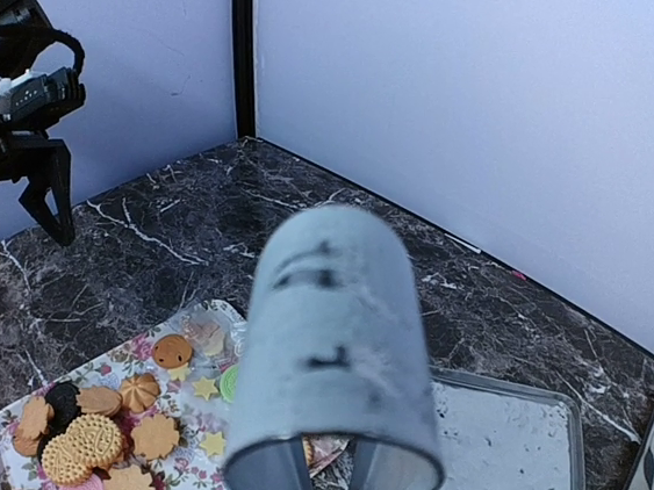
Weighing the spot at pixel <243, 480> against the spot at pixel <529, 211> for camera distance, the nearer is the spot at pixel <243, 480>.
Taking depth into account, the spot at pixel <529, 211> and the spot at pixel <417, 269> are 0.168 m apart.
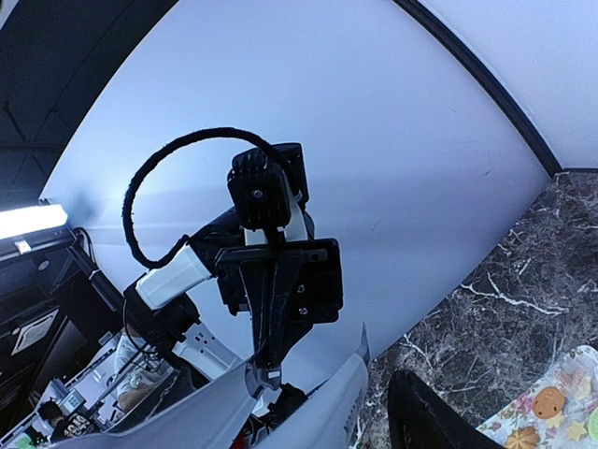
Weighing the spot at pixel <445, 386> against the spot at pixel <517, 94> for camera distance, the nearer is the spot at pixel <445, 386>.
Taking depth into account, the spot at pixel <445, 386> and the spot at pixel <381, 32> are 0.699 m apart.
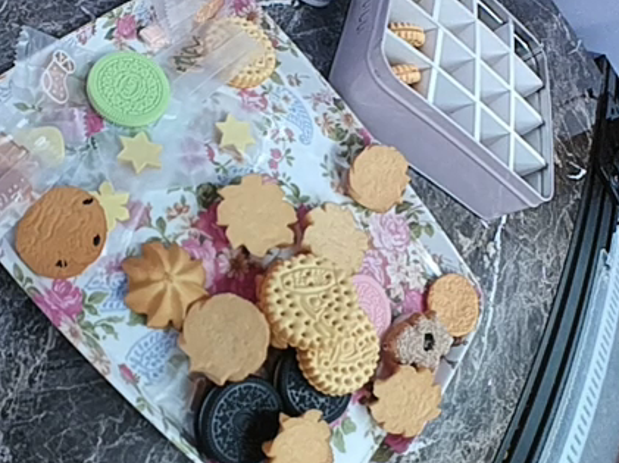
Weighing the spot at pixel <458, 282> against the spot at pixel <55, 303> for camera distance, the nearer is the spot at pixel <55, 303>.
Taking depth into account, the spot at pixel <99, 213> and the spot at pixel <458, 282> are 0.234 m apart.
